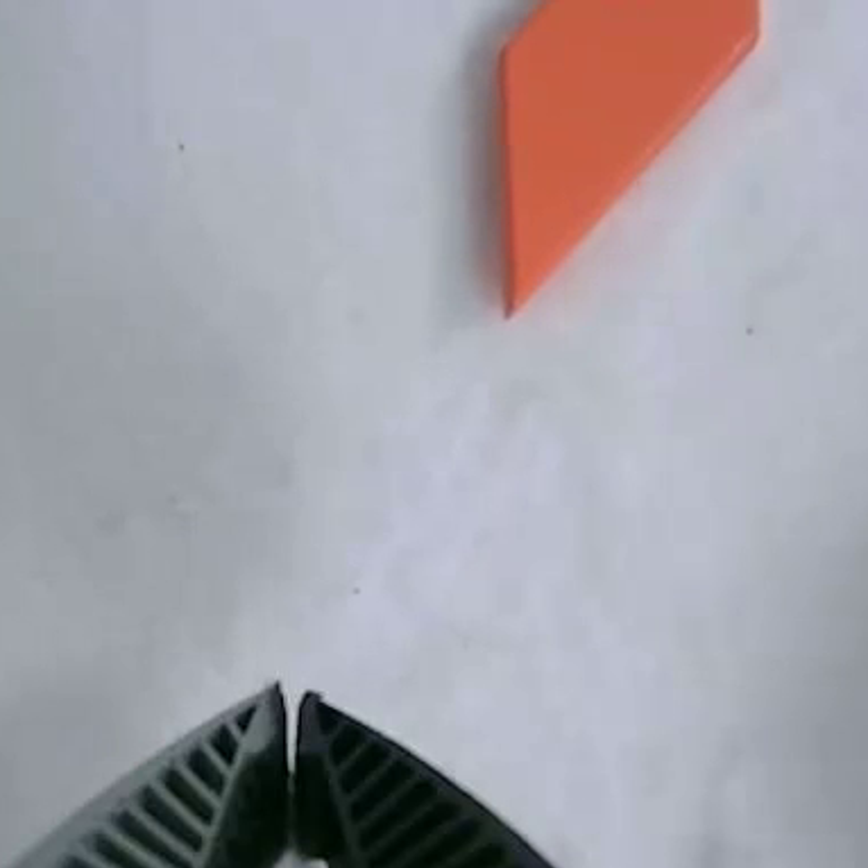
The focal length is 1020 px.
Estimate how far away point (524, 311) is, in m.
0.148
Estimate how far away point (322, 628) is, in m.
0.152
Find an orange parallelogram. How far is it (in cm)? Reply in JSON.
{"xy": [619, 114], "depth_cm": 13.5}
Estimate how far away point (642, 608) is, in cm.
14.9
